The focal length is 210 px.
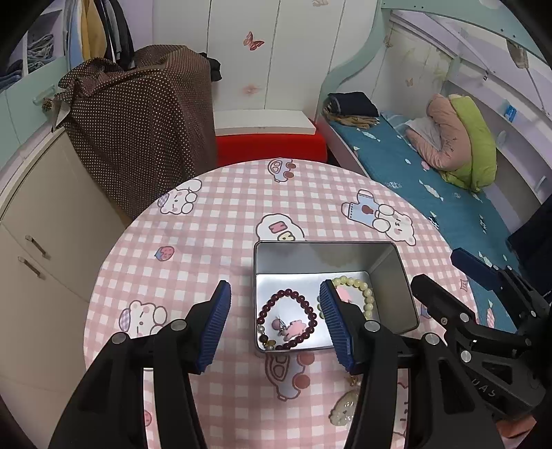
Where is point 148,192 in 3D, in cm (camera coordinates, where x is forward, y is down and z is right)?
(74.6, -15.7, -52.3)

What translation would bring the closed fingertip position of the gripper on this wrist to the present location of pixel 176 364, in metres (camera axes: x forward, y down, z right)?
(-0.076, 0.009, -0.033)

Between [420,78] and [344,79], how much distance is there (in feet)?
2.432

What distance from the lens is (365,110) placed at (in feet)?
3.731

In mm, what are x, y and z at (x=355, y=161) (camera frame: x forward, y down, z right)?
(1011, -363, 406)

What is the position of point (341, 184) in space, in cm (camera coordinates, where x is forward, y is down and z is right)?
(35.6, -8.2, 11.3)

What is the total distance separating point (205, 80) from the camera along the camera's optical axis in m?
0.732

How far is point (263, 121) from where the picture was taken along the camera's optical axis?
118.3 centimetres

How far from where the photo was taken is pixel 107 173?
0.663m

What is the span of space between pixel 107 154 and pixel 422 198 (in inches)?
54.77

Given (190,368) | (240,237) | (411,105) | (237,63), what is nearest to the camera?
(190,368)

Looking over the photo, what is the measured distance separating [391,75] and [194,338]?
1855 mm

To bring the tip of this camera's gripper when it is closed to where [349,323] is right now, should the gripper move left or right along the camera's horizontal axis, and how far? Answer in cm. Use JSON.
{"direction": "right", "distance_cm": 3.1}

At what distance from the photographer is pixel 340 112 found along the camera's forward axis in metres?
1.124

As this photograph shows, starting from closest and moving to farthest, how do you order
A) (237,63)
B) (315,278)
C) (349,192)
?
(315,278) → (349,192) → (237,63)

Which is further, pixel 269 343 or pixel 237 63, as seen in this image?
pixel 237 63

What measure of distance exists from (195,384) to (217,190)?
0.266m

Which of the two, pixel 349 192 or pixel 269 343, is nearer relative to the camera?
pixel 269 343

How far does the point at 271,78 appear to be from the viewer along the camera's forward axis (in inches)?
45.01

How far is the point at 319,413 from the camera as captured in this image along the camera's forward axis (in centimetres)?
15.0

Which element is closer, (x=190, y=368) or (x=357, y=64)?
(x=190, y=368)

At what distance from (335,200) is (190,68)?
749mm

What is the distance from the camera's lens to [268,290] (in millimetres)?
228

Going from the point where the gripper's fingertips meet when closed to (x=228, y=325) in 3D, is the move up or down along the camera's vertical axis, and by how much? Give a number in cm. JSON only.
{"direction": "down", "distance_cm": 6.2}

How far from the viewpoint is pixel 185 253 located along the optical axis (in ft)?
0.808

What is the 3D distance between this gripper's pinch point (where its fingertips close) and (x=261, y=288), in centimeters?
10.3

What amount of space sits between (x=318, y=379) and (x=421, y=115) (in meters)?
2.150
